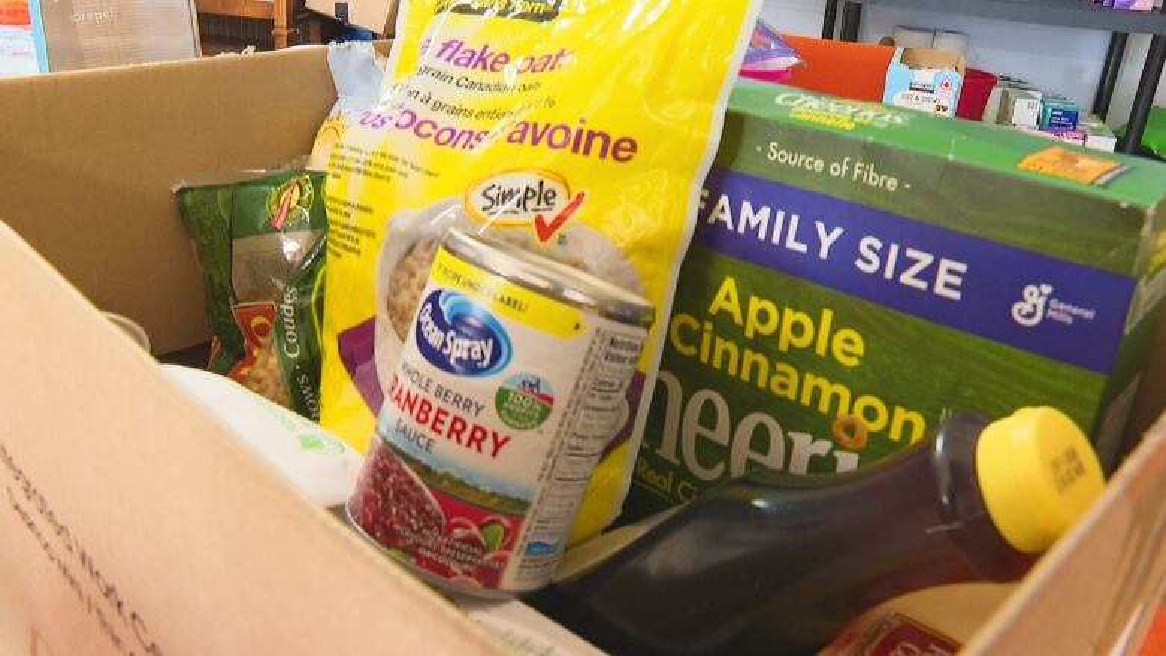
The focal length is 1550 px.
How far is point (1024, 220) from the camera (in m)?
0.526
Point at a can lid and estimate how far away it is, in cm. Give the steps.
Position in the image: (550, 277)
Endpoints: (446, 236), (654, 317)
Apparent span = √((654 - 446)² + (317 - 236)²) = 223 px
True span ≈ 7.2 cm
Distance = focal length · true span / apparent span = 1550 · 7.2 / 223 = 50.0 cm
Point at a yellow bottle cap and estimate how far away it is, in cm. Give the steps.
Position in the image: (1036, 475)
Endpoints: (1035, 408), (1038, 552)
Apparent span = √((1038 - 1035)² + (552 - 408)²) = 144 px
True span ≈ 4.1 cm
Distance = focal length · true span / apparent span = 1550 · 4.1 / 144 = 44.1 cm
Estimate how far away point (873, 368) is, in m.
0.575
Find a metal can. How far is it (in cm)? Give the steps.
Position in the image: (497, 414)
Endpoints: (434, 582), (553, 262)
Apparent span = √((553 - 434)² + (582 - 262)²) = 341 px
True span ≈ 11.2 cm
Distance = focal length · true span / apparent span = 1550 · 11.2 / 341 = 50.9 cm
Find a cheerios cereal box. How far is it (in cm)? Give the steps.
Position in the image: (896, 289)
Endpoints: (667, 347), (1165, 221)
Apparent span = √((1165 - 667)² + (347 - 221)²) = 514 px
True span ≈ 18.7 cm
Distance = focal length · true span / apparent span = 1550 · 18.7 / 514 = 56.4 cm
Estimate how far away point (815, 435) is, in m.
0.596
